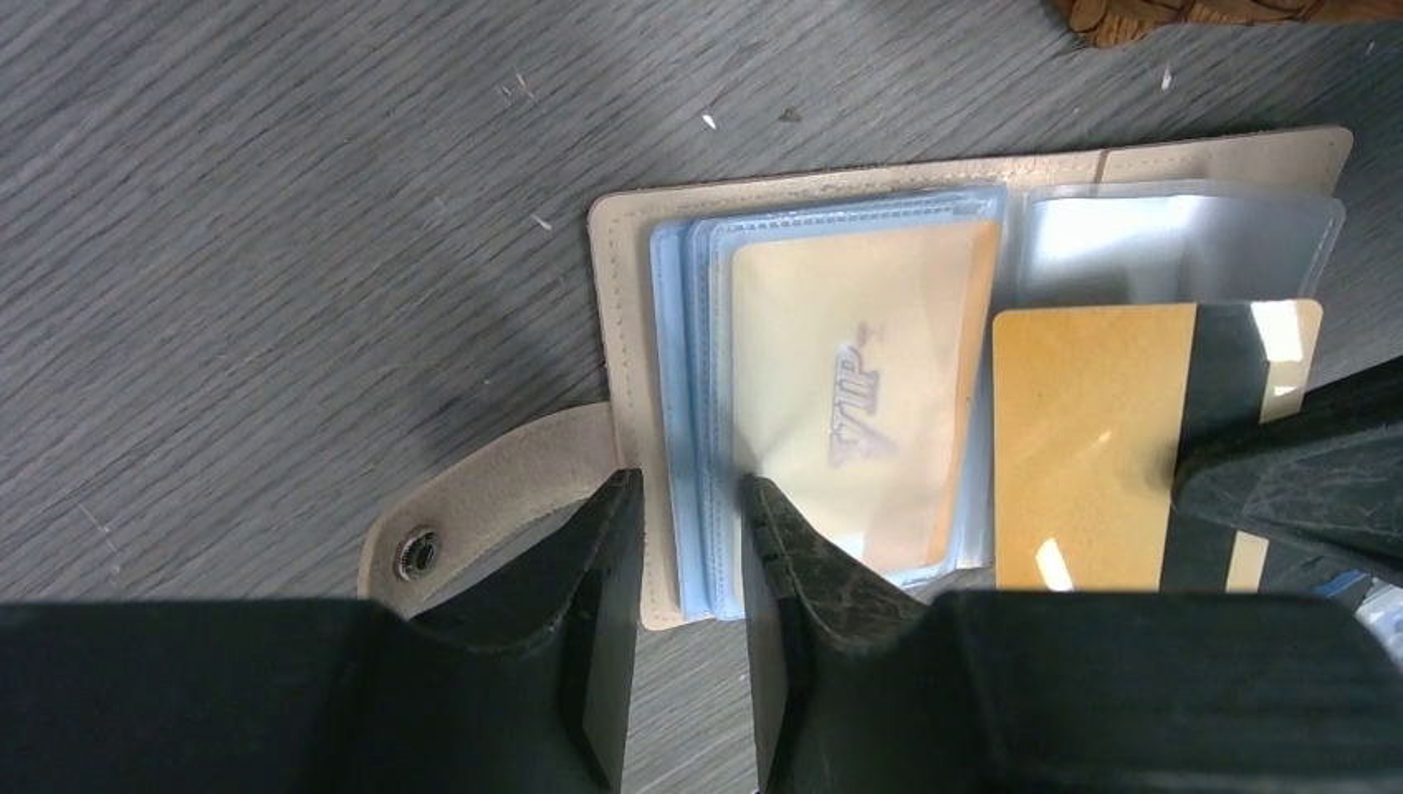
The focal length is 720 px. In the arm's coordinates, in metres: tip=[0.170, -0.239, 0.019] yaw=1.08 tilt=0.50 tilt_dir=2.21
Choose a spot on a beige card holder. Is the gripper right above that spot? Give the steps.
Beige card holder: at (543, 467)
Going straight down, the gripper lands at: (685, 484)
Error right in the picture ≈ -0.028 m
Error up in the picture ≈ 0.006 m
Picture right, in the arm's axes = (cos(yaw), sin(yaw)) = (cos(1.08), sin(1.08)) = (0.471, 0.882)
Picture up, in the arm's axes = (-sin(yaw), cos(yaw)) = (-0.882, 0.471)
Move = error right × picture right + error up × picture up = -0.028 × (0.471, 0.882) + 0.006 × (-0.882, 0.471) = (-0.018, -0.022) m
New position = tip + move = (0.170, -0.239) + (-0.018, -0.022) = (0.152, -0.261) m
Distance to move = √((-0.018)² + (-0.022)²) = 0.028 m
Lined up (within 0.02 m)? 0.028 ≥ 0.02, so no
